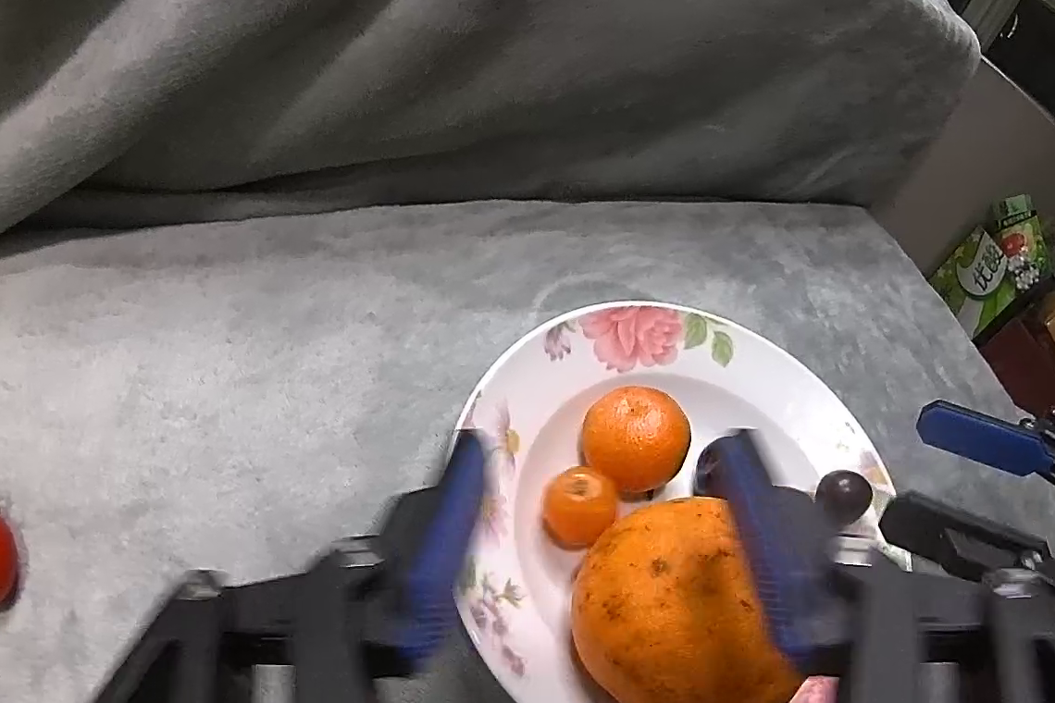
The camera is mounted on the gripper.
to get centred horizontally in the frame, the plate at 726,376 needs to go left.
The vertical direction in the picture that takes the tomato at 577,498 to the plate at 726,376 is up.
